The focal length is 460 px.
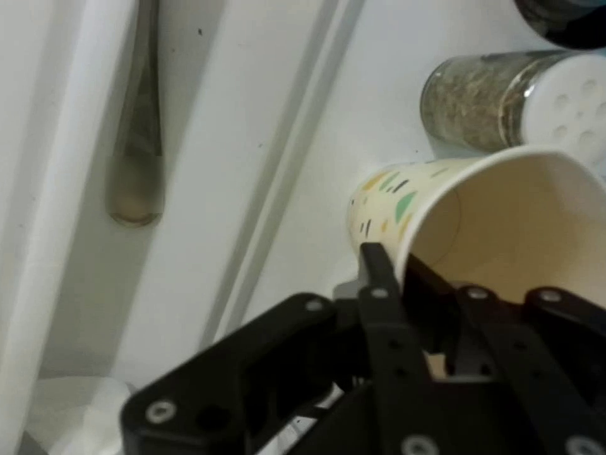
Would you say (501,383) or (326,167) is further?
(326,167)

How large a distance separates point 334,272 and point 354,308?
14.7 cm

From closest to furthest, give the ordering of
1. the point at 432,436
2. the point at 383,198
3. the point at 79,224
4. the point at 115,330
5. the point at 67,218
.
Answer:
the point at 432,436 < the point at 67,218 < the point at 383,198 < the point at 79,224 < the point at 115,330

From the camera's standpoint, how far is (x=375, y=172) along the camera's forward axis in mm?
247

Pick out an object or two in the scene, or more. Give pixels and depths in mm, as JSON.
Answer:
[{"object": "spoon", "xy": [139, 119], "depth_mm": 205}]

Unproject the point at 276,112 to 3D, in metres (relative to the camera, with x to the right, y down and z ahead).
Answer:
(-0.013, -0.055, 0.223)

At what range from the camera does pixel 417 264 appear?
15.0 cm

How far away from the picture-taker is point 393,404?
79 mm

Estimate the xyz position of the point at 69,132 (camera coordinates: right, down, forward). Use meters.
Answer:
(-0.080, -0.033, 0.159)

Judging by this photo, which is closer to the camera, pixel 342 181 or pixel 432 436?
pixel 432 436

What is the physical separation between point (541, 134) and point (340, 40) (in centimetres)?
11.1

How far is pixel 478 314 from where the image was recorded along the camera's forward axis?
117 millimetres

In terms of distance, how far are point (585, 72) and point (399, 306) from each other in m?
0.104

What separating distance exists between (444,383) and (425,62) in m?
0.193

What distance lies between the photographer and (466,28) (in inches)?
9.56

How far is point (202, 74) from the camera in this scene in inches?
8.15

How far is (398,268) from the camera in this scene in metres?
0.145

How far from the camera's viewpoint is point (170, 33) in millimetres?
198
